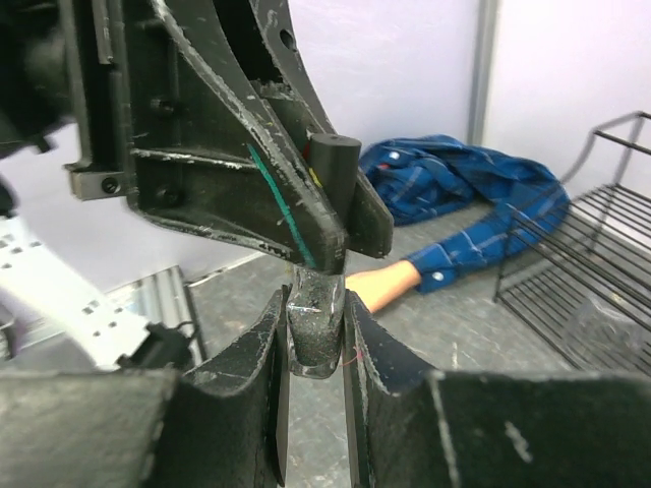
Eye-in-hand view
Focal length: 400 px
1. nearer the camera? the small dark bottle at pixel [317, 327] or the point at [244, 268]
small dark bottle at pixel [317, 327]
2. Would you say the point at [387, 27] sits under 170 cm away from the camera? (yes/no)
yes
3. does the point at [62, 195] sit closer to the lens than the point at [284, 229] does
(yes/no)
no
